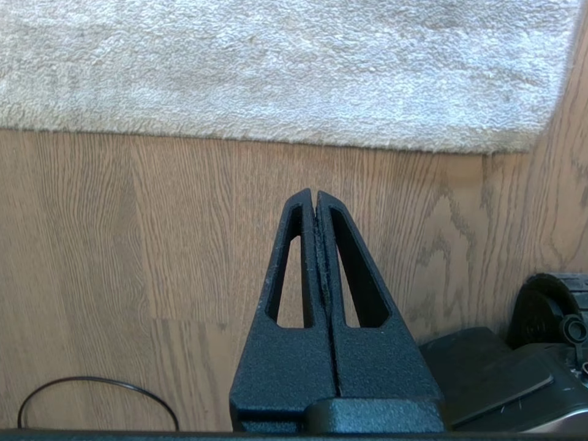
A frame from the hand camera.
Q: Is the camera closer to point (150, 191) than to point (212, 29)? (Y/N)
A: N
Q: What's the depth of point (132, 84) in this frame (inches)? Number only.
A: 17.7
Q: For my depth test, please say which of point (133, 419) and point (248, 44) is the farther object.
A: point (133, 419)
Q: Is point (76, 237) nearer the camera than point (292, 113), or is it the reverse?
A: point (292, 113)
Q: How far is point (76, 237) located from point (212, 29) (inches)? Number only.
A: 13.2
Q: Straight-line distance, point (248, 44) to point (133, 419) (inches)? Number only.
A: 25.1
